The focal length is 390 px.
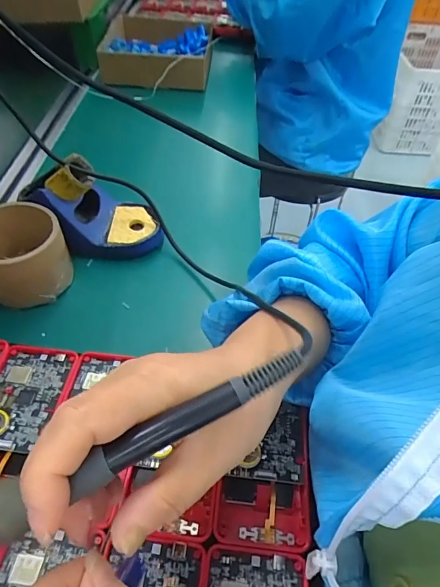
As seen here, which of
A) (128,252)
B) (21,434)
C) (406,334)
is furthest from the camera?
(128,252)

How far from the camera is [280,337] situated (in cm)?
22.4

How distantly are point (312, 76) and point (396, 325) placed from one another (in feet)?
2.545

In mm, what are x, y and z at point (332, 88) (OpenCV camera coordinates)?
(241, -436, 825)

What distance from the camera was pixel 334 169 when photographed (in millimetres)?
947

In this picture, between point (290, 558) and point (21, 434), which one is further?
point (21, 434)

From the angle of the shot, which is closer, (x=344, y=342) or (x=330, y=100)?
(x=344, y=342)

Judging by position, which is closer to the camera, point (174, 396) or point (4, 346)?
point (174, 396)

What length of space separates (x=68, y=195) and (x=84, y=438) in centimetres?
31.2

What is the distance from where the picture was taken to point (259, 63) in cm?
83.2

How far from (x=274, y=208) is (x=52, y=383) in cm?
88.4

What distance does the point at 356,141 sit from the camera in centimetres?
89.6

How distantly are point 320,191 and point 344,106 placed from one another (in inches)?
8.61

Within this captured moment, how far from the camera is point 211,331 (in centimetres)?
29.8

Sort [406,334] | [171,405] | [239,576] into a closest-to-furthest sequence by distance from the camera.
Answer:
1. [171,405]
2. [406,334]
3. [239,576]

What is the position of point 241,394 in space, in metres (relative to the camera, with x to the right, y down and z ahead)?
(0.009, 0.043, 0.163)

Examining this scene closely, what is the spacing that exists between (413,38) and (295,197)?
1954 millimetres

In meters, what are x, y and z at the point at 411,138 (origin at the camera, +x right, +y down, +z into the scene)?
(0.962, -0.779, 1.942)

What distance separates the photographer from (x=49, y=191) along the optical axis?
0.385m

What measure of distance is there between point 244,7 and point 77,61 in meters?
0.333

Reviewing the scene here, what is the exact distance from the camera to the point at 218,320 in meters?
0.292

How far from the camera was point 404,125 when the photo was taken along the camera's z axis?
1895 millimetres

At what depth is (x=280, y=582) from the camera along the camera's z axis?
0.233m
